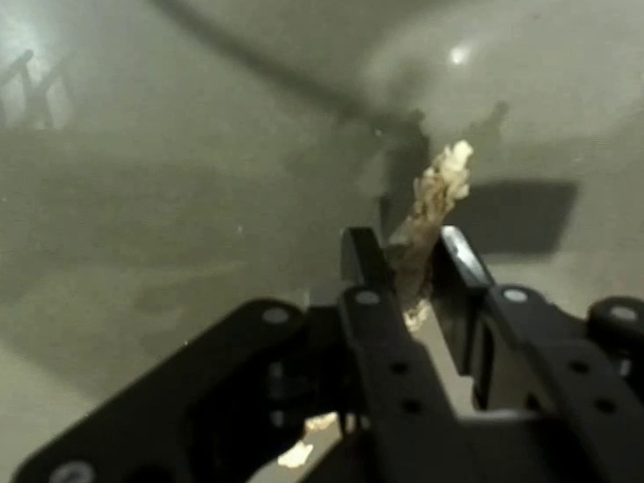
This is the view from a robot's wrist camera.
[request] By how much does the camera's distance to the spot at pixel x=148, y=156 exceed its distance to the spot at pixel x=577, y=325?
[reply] 52 mm more distance.
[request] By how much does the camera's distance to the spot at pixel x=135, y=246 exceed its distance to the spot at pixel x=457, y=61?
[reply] 36 mm more distance.
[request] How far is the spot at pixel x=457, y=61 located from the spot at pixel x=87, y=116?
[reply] It's about 100 mm.
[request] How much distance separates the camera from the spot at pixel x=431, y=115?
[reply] Its depth is about 174 mm.
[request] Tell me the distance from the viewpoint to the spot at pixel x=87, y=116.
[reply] 174 mm from the camera.
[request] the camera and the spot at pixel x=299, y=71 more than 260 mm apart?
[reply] No
